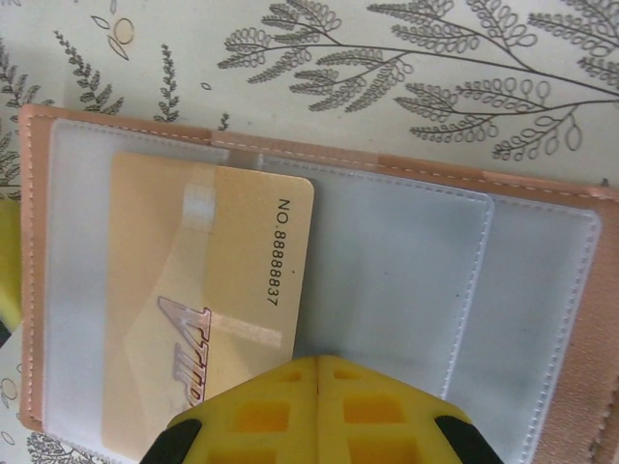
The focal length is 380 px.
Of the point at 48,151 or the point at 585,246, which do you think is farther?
the point at 48,151

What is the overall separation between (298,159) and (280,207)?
0.57 inches

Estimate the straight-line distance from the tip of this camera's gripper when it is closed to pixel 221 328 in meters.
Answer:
0.03

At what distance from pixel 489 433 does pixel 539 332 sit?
2.7 centimetres

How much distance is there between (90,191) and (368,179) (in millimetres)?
78

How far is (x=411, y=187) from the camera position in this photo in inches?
3.29

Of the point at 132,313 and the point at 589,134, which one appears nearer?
the point at 589,134

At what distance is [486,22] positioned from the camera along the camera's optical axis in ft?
0.26

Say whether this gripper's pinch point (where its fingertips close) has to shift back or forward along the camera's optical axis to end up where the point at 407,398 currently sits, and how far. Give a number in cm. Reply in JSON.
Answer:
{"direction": "back", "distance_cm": 2.4}

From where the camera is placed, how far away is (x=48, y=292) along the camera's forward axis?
11.3 cm

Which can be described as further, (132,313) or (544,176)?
(132,313)

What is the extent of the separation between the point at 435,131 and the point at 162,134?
73 millimetres

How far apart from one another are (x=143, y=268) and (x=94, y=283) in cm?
1.9

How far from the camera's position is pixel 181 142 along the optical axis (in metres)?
0.10

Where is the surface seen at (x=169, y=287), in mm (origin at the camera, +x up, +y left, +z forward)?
(-15, 38, 100)

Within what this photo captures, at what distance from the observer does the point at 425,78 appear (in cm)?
8.4

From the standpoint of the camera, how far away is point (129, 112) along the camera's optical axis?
11.4 cm

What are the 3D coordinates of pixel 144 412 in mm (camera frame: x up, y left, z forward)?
(-52, 48, 108)

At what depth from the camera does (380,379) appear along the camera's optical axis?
0.251 ft

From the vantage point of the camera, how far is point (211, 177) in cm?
9.2

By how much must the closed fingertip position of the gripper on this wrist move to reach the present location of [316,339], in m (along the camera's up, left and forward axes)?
(0.008, 0.000, 0.002)

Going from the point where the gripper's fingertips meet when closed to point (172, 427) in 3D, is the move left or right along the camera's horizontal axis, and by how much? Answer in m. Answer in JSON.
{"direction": "left", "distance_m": 0.024}

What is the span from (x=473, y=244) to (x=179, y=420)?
6.7cm

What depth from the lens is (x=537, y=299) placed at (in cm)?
7.9

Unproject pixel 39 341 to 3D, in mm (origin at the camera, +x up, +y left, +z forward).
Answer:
(-34, 85, 116)
